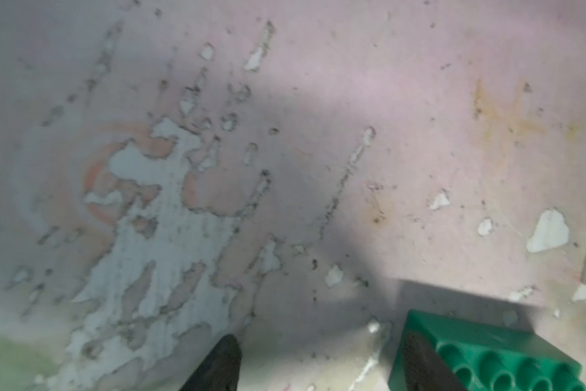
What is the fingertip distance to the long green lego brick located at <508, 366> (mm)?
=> roughly 67 millimetres
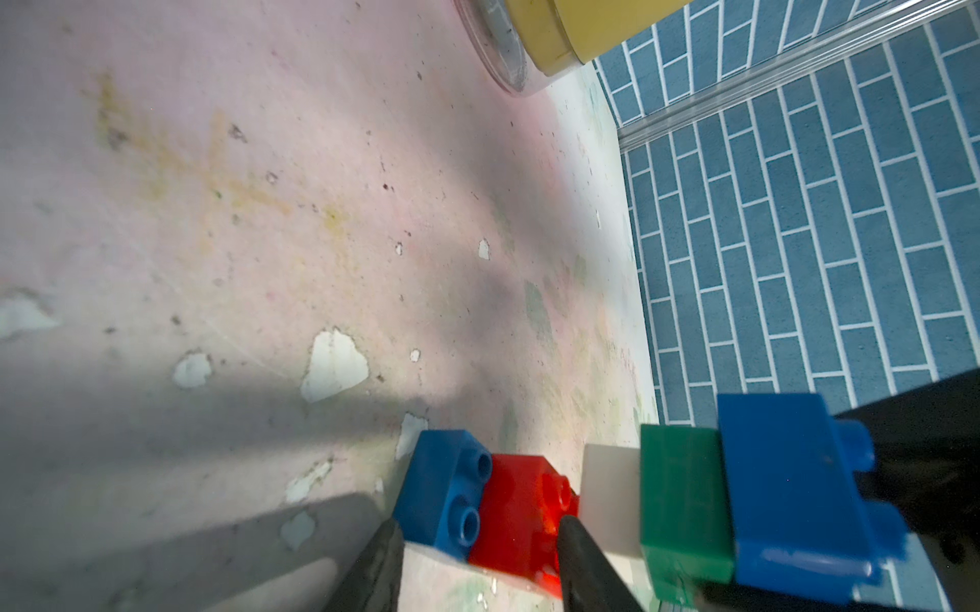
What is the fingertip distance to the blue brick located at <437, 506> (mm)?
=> roughly 13 millimetres
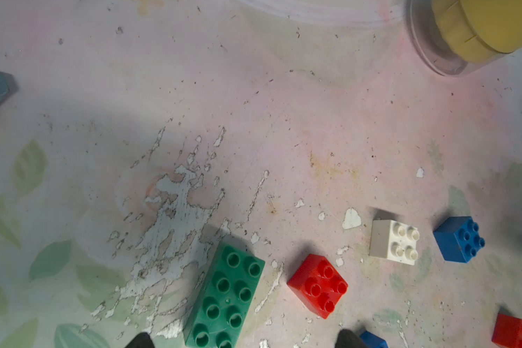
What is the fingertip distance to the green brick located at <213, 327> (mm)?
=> roughly 61 millimetres
